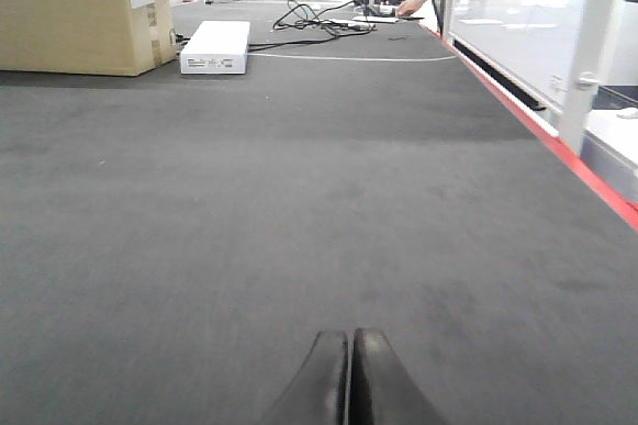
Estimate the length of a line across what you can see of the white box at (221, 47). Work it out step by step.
True span ≈ 13.7 cm
Endpoints: (185, 47), (246, 47)
Apparent span = 246 − 185 = 61 px
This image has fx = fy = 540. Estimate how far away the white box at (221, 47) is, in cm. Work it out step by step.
Distance = focal length × true span ÷ apparent span = 540 × 13.7 ÷ 61 = 121.3 cm
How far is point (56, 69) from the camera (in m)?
1.156
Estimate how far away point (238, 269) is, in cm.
46.8
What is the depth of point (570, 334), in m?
0.402
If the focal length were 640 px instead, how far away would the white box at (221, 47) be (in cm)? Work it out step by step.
Distance = focal length × true span ÷ apparent span = 640 × 13.7 ÷ 61 = 143.7 cm
